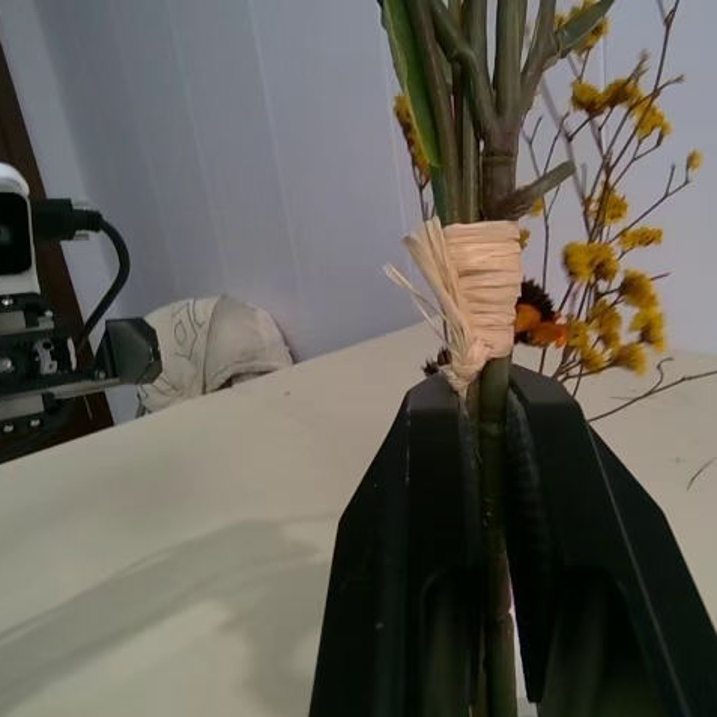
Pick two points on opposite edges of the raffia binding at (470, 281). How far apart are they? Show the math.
True size ≈ 2.3 cm
Edge pixels: (434, 218), (509, 350)
Size in the image = sqrt((509 - 434)^2 + (350 - 218)^2) = 152 px
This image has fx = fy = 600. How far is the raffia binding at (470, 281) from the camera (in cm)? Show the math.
Depth = focal length * true size / size in the image = 600 * 2.3 / 152 = 9.1 cm
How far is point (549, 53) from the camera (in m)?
0.10
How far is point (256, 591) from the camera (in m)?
0.38
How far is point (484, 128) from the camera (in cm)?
9.0
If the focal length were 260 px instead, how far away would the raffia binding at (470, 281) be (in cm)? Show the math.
Depth = focal length * true size / size in the image = 260 * 2.3 / 152 = 3.9 cm
